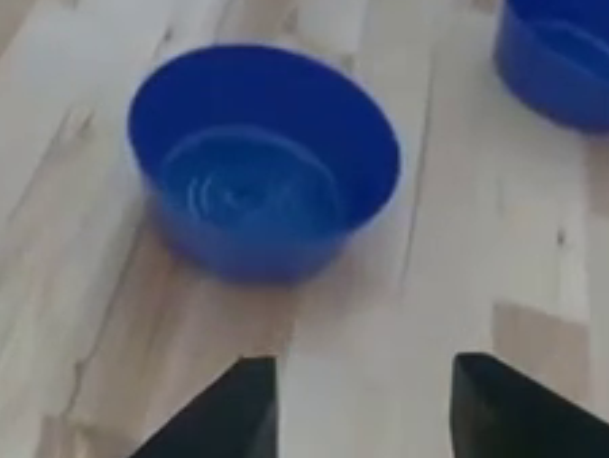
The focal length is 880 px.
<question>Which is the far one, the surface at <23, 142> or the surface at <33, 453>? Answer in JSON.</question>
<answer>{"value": "surface at <23, 142>"}</answer>
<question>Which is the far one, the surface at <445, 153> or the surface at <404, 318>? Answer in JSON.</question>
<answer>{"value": "surface at <445, 153>"}</answer>
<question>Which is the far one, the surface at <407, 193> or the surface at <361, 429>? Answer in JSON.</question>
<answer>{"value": "surface at <407, 193>"}</answer>
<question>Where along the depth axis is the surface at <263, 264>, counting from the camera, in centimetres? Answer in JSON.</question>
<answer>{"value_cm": 37.4}</answer>
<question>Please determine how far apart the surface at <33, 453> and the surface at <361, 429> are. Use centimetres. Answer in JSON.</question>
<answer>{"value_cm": 12.9}</answer>
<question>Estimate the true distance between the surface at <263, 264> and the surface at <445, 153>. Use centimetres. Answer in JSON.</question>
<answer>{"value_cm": 15.1}</answer>
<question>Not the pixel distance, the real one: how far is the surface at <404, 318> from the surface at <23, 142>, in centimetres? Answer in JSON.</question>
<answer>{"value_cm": 19.9}</answer>
